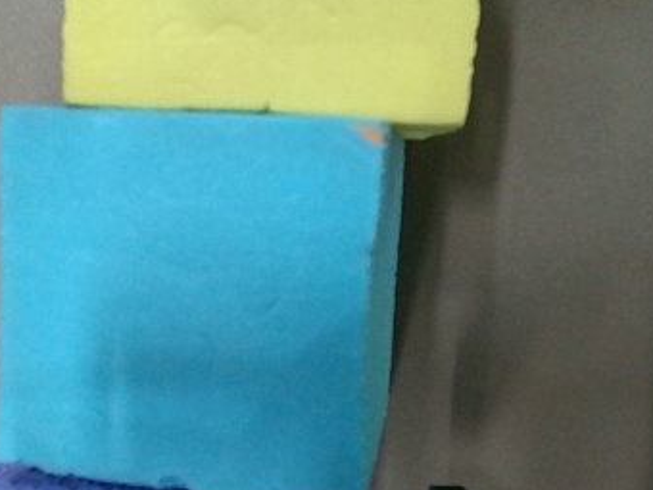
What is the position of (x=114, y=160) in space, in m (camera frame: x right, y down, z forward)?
(-0.032, -0.013, 0.110)

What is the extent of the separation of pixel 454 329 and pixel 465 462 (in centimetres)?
3.2

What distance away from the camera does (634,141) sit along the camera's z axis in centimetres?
17.2

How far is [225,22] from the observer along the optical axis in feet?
0.363

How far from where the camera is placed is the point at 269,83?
0.111 m

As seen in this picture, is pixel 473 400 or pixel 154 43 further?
pixel 473 400

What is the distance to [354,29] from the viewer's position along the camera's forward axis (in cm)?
11.1

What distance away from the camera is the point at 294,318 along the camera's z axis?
109mm

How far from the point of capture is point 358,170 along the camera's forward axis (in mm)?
107

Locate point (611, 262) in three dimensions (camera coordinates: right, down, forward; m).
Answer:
(0.064, 0.004, 0.175)

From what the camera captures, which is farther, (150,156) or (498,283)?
(498,283)

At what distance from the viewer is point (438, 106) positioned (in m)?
0.112

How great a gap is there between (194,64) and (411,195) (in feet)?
0.242

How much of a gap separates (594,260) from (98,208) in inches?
4.51

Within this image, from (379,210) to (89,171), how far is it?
44 millimetres

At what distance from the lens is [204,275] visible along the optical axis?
110mm

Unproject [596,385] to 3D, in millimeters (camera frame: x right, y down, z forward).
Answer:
(62, 32, 178)

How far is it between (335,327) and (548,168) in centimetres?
8.5

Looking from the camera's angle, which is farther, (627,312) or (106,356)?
(627,312)

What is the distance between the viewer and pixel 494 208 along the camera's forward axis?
17.3cm
